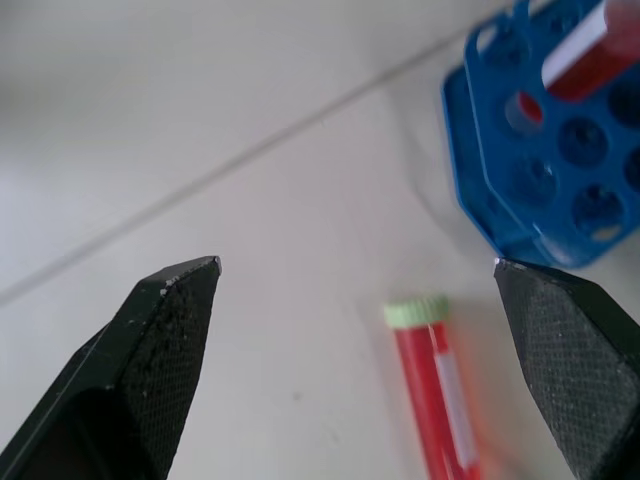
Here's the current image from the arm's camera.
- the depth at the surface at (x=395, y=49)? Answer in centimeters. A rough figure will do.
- I'd say 25 cm.
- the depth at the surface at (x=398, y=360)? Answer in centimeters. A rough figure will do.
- I'd say 23 cm.
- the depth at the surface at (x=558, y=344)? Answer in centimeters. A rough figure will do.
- I'd say 7 cm.
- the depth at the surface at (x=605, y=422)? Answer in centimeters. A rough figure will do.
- I'd say 6 cm.
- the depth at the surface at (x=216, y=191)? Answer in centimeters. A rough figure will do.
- I'd say 24 cm.
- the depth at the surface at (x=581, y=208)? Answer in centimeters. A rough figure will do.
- I'd say 19 cm.
